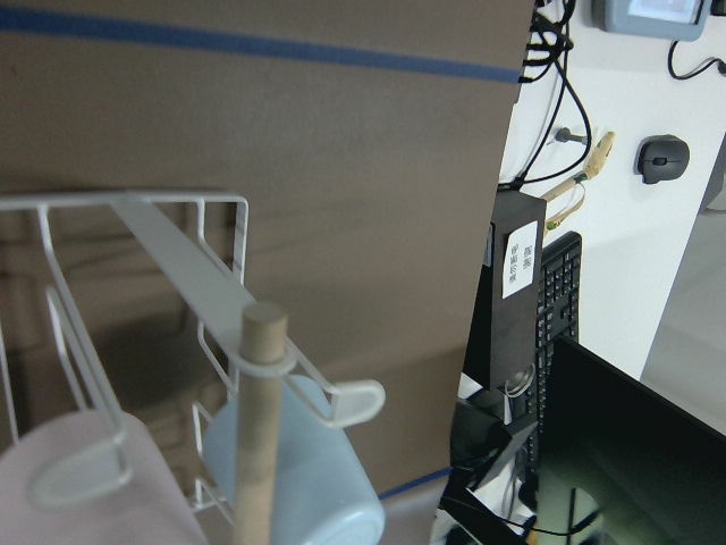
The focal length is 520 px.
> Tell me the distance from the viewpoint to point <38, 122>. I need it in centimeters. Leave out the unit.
24.7
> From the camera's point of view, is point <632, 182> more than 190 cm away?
Nope.
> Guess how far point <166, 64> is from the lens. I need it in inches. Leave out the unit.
10.6
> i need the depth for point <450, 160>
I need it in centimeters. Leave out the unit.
41.2
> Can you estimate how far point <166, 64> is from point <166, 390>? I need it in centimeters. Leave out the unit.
19.8
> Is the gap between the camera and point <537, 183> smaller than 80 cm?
Yep.
